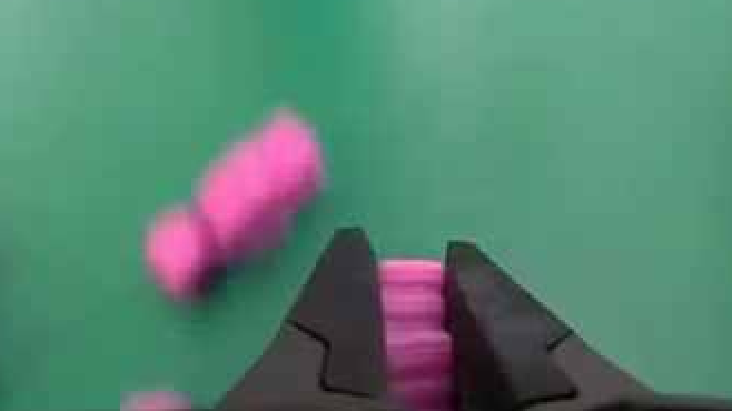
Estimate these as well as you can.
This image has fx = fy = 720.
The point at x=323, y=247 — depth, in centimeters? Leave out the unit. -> 13.2
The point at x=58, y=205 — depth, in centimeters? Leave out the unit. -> 13.9
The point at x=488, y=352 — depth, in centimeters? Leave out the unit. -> 7.3
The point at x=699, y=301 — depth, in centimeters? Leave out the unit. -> 12.3
